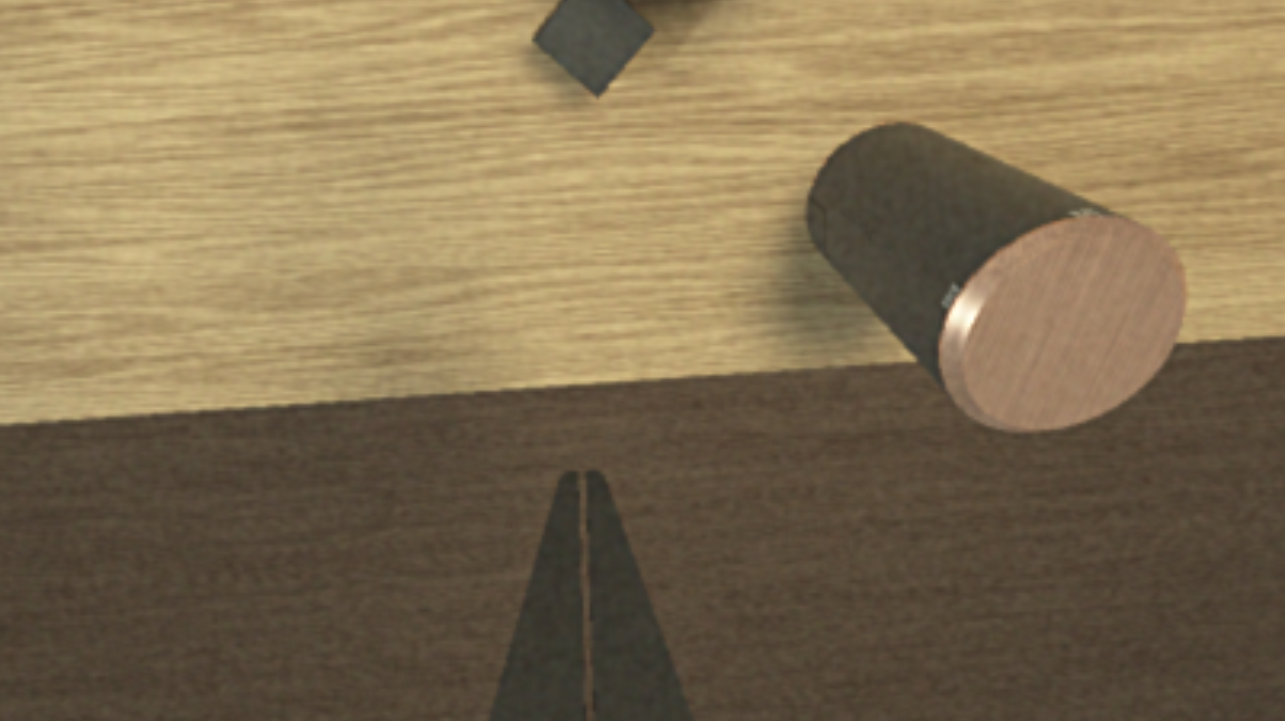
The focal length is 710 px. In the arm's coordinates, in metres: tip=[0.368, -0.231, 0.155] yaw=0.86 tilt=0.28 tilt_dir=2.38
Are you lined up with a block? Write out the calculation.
Block: pixel (594, 33)
Spot straight below the gripper: (563, 155)
Gap right in the picture ≈ 0.011 m
Gap up in the picture ≈ 0.048 m
Picture right, in the arm's axes = (cos(yaw), sin(yaw)) = (cos(0.86), sin(0.86)) = (0.652, 0.758)
Picture up, in the arm's axes = (-sin(yaw), cos(yaw)) = (-0.758, 0.652)
Move = gap right · picture right + gap up · picture up = 0.011 · (0.652, 0.758) + 0.048 · (-0.758, 0.652) = (-0.029, 0.040) m
Goal = tip + move = (0.368, -0.231) + (-0.029, 0.040) = (0.339, -0.191) m
Length of the move = √((-0.029)² + 0.040²) = 0.049 m
Lined up (within 0.02 m)? 0.049 ≥ 0.02, so no
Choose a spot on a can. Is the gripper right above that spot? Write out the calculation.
Can: pixel (998, 277)
Spot straight below the gripper: (563, 155)
Gap right in the picture ≈ 0.109 m
Gap up in the picture ≈ -0.004 m
Picture right, in the arm's axes = (cos(yaw), sin(yaw)) = (cos(0.86), sin(0.86)) = (0.652, 0.758)
Picture up, in the arm's axes = (-sin(yaw), cos(yaw)) = (-0.758, 0.652)
Move = gap right · picture right + gap up · picture up = 0.109 · (0.652, 0.758) + (-0.004) · (-0.758, 0.652) = (0.074, 0.080) m
Goal = tip + move = (0.368, -0.231) + (0.074, 0.080) = (0.442, -0.151) m
Length of the move = √(0.074² + 0.080²) = 0.109 m
Lined up (within 0.02 m)? 0.109 ≥ 0.02, so no
